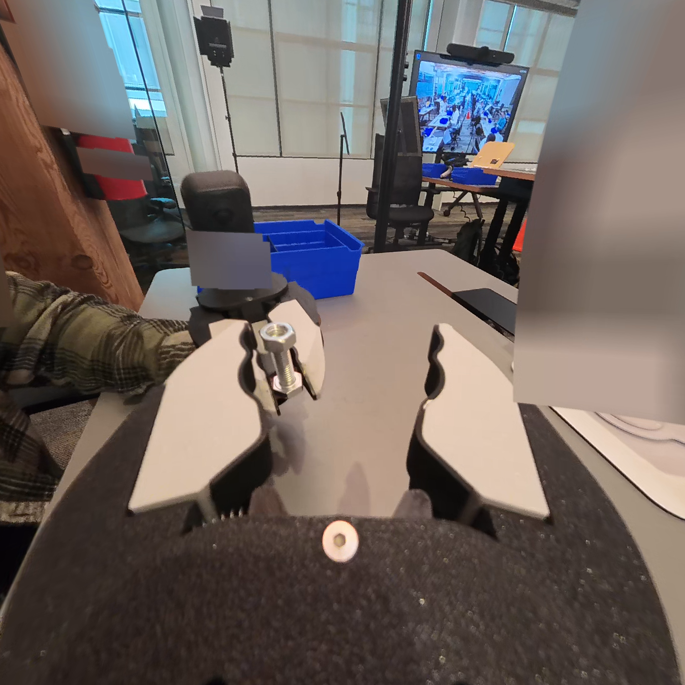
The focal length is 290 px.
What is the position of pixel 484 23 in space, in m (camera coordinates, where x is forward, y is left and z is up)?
(4.192, -2.068, 4.660)

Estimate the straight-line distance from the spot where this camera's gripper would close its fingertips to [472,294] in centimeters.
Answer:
54.6

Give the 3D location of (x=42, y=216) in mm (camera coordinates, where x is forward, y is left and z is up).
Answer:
(552, 576, 241)

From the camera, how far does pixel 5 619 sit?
0.142 feet

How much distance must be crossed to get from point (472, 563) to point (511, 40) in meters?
6.939

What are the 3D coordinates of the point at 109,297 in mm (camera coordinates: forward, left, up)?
(664, 539, 105)

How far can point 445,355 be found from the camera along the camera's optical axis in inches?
4.04

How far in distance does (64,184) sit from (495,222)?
268.4 cm

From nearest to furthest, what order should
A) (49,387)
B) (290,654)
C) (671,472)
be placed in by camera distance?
(290,654) → (671,472) → (49,387)

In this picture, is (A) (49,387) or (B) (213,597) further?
(A) (49,387)

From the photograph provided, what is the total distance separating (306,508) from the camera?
24.6cm

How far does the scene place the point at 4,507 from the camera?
0.804 feet

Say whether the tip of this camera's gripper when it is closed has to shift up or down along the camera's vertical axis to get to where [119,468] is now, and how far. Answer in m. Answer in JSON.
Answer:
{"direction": "down", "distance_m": 0.037}

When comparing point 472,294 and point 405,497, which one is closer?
point 405,497

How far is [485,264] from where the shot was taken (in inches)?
101.43

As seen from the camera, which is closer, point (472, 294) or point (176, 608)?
point (176, 608)

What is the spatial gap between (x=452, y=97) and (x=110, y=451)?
4.882 meters

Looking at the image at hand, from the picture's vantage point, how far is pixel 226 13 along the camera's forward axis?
347.2 centimetres

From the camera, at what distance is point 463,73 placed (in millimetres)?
3472

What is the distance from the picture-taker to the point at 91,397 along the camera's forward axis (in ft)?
1.318

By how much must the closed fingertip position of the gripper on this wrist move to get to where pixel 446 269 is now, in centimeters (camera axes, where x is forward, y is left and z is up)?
(58.2, -26.4, 17.4)

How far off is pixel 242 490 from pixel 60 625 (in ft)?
0.105

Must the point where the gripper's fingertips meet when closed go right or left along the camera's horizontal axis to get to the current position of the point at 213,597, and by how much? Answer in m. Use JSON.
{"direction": "left", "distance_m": 0.019}

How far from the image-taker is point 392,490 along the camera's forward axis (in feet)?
0.858

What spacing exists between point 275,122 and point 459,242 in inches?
136.31

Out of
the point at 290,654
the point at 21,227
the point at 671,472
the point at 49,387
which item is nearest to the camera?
the point at 290,654

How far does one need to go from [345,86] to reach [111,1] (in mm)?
2767
